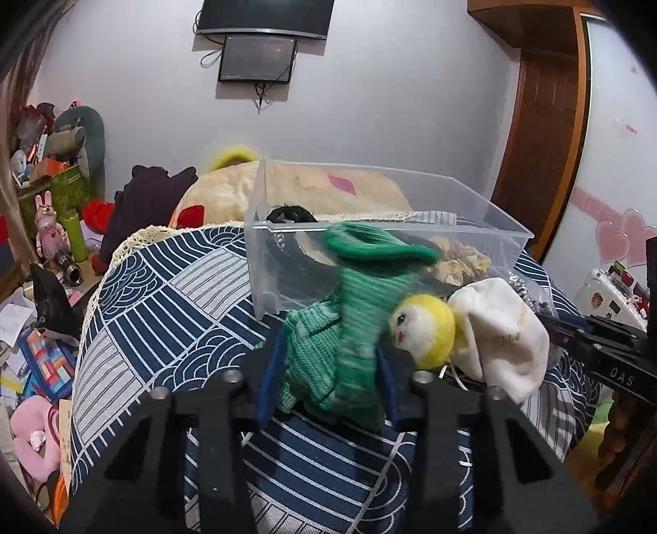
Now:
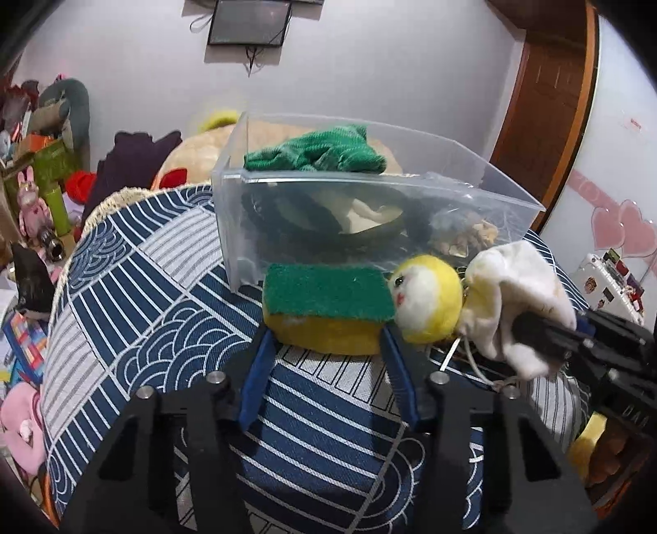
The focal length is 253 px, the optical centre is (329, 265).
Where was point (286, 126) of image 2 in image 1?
[299, 173]
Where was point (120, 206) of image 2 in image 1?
[147, 241]
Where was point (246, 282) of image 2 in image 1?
[269, 314]
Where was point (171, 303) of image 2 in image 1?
[203, 331]
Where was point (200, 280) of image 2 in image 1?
[229, 312]
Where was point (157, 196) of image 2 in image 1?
[182, 235]
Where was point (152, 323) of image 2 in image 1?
[186, 347]
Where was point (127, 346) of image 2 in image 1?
[164, 366]
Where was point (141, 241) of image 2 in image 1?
[171, 276]
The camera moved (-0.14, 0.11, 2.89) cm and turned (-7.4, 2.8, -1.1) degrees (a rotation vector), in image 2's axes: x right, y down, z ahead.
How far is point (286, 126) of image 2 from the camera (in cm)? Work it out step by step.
Match in image 1: (299, 173)
Lens distortion: too large to triangulate
Depth by eye ~ 22.9 cm
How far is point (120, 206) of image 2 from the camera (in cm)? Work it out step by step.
Match in image 1: (147, 241)
Lens distortion: too large to triangulate
Depth by eye ~ 20.8 cm
